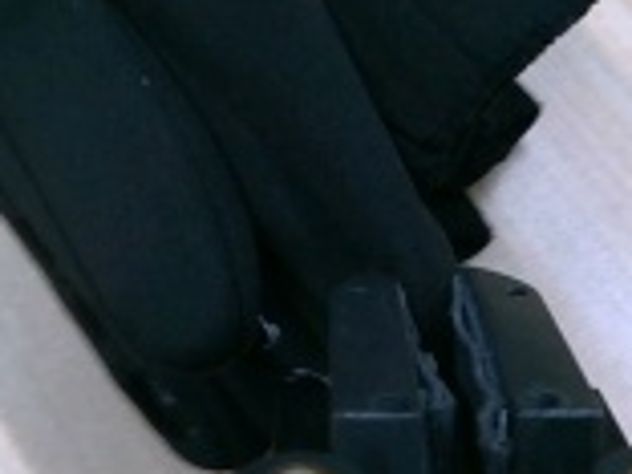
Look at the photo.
From where the picture was taken, the spot at [378, 370] is about 82 mm away.
The depth of the spot at [544, 253] is 174 mm.
The spot at [544, 253] and the spot at [58, 399] are 98 mm apart.
Between the spot at [58, 399] and the spot at [407, 386], the more distant from the lens is the spot at [58, 399].
Relative to the camera, the spot at [467, 22] sits at a depth of 119 mm.
From the look of it, the spot at [399, 390] is 78 mm from the camera.
The estimated depth of the spot at [395, 471] from the camera is 75 mm.
